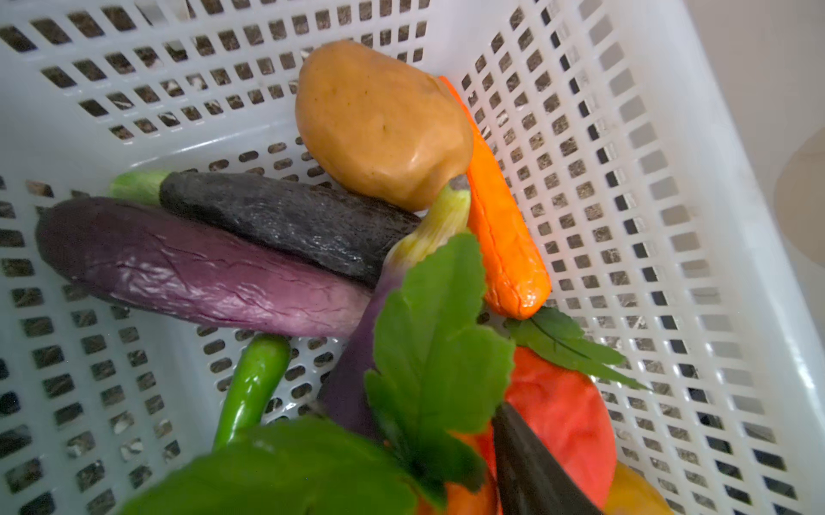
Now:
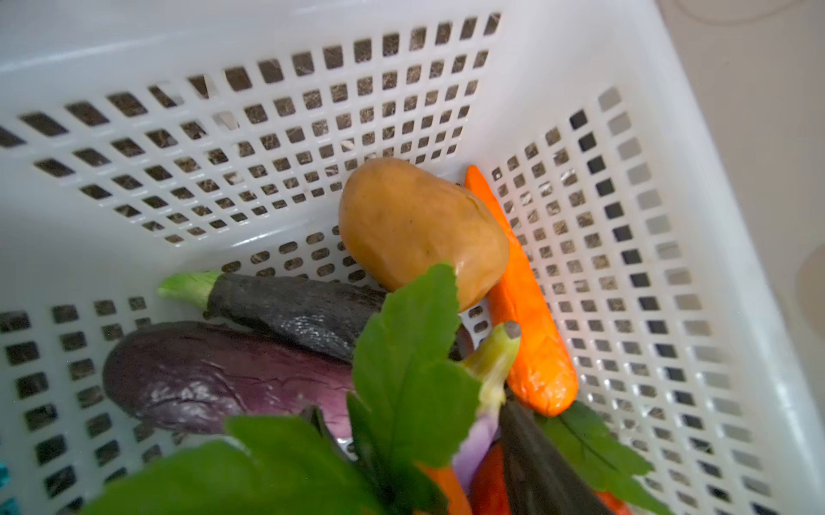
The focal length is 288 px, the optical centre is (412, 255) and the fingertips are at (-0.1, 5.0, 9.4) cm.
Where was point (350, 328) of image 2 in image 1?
[308, 214]
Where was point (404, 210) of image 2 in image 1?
[358, 81]
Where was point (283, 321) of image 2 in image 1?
[238, 207]
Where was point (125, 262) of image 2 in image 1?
[65, 147]
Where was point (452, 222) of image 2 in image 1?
[410, 94]
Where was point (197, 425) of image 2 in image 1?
[137, 295]
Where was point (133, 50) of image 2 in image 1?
out of view
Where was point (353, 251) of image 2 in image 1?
[309, 141]
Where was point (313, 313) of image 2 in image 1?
[271, 200]
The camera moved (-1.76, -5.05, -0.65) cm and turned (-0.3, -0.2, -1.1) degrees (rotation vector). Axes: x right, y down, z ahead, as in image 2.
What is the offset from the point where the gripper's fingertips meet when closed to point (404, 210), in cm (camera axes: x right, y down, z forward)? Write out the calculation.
Match in image 1: (358, 81)
Lens distortion: small
Without the rotation = (358, 81) rotated by (0.3, 0.2, 1.1) degrees = (362, 78)
Disparity in y = 78 − 210 = -132 px
Pixels from centre = 78 − 255 = -177 px
Depth = (focal length × move down − pixels from centre × move ahead) / disparity = (288 × (-5.05) − (-177) × (-0.65)) / (-132) = (-1454.4 − 115.05) / (-132) = -1569.45 / (-132) = 11.9 cm
Right of the camera = (x − centre x) × depth / focal length = (404 − 412) × 11.9 / 288 = -0.3 cm
Down from the camera = (y − centre y) × depth / focal length = (210 − 255) × 11.9 / 288 = -1.9 cm
From the fingertips = (right, down, depth) − fingertips = (-0.3, -1.9, 11.9) − (-0.1, 5.0, 9.4) = (-0.2, -6.9, 2.5) cm
Would closing now pinch that exact spot? no
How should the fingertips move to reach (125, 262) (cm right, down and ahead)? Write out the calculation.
Match in image 1: (65, 147)
Lens distortion: small
Without the rotation = (65, 147) rotated by (0.3, 0.2, 1.1) degrees = (69, 139)
Disparity in y = 139 − 262 = -123 px
Pixels from centre = 139 − 255 = -116 px
Depth = (focal length × move down − pixels from centre × move ahead) / disparity = (288 × (-5.05) − (-116) × (-0.65)) / (-123) = (-1454.4 − 75.4) / (-123) = -1529.8 / (-123) = 12.4 cm
Right of the camera = (x − centre x) × depth / focal length = (125 − 412) × 12.4 / 288 = -12.4 cm
Down from the camera = (y − centre y) × depth / focal length = (262 − 255) × 12.4 / 288 = 0.3 cm
From the fingertips = (right, down, depth) − fingertips = (-12.4, 0.3, 12.4) − (-0.1, 5.0, 9.4) = (-12.3, -4.7, 3.0) cm
Would closing now pinch that exact spot? no
